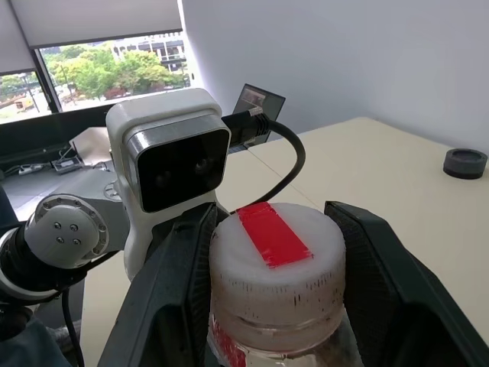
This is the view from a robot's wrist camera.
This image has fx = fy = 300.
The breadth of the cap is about 0.034 metres.
